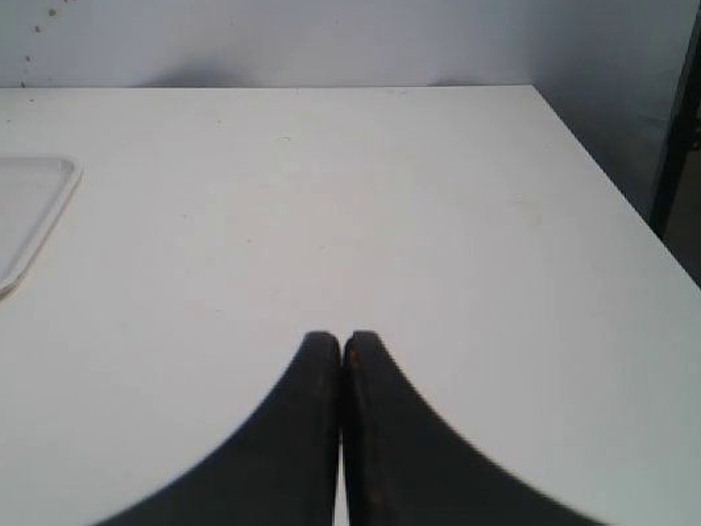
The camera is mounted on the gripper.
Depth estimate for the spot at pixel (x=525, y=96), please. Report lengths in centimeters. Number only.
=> 70.0
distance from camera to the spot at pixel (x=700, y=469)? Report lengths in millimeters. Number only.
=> 320
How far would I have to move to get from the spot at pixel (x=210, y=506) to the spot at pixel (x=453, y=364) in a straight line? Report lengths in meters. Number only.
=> 0.317
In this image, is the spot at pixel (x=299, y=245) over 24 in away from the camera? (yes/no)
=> no
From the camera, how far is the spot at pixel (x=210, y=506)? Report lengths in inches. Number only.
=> 2.5
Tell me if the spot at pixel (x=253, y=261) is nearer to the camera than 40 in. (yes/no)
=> yes
